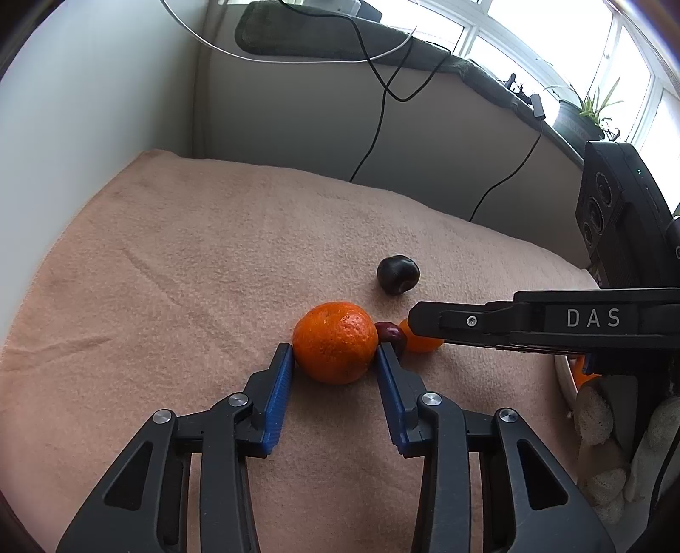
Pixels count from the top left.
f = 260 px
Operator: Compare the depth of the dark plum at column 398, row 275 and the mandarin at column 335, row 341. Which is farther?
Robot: The dark plum.
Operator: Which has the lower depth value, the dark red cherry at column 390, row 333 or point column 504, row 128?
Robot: The dark red cherry at column 390, row 333.
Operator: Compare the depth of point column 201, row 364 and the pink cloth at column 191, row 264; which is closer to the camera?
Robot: Point column 201, row 364.
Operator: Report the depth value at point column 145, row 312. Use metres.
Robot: 0.116 metres.
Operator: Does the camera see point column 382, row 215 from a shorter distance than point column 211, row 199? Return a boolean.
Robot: False
